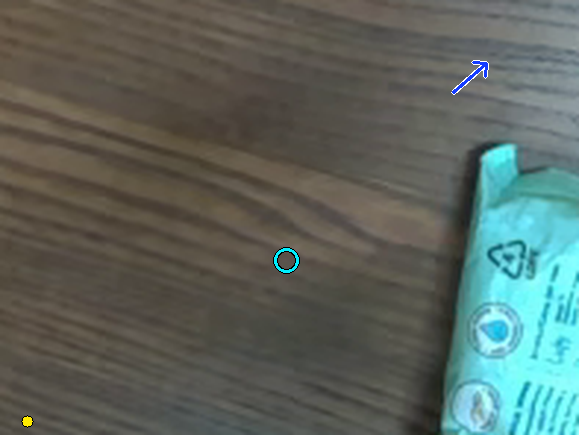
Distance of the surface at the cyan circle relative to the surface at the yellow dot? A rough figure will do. about 9 cm
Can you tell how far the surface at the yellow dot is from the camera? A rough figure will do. about 28 cm
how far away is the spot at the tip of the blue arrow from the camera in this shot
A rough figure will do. about 24 cm
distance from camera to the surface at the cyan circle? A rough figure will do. about 26 cm
